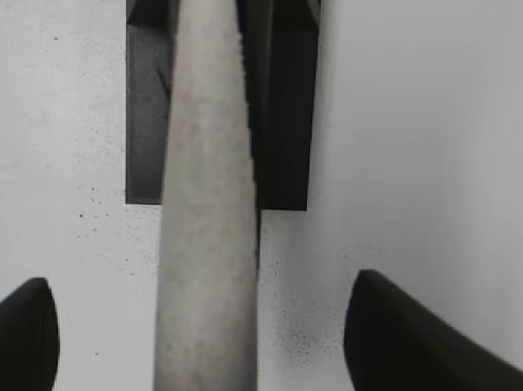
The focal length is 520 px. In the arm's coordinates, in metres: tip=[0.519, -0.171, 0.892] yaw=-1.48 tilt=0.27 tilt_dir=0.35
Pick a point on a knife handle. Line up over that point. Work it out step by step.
Knife handle: pixel (204, 288)
Where the gripper would land: (205, 314)
Offset right in the image ~ 0.001 m
Offset up in the image ~ 0.016 m
Image right, in the arm's axes = (cos(yaw), sin(yaw)) = (cos(-1.48), sin(-1.48)) = (0.091, -0.996)
Image up, in the arm's axes = (-sin(yaw), cos(yaw)) = (0.996, 0.091)
Move = offset right * image right + offset up * image up = 0.001 * (0.091, -0.996) + 0.016 * (0.996, 0.091) = (0.016, 0.000) m
Target = tip + move = (0.519, -0.171) + (0.016, 0.000) = (0.535, -0.171) m
Length of the move = sqrt(0.016**2 + 0.000**2) = 0.016 m
Lined up before moving (within 0.02 m)? 0.016 < 0.02, so yes
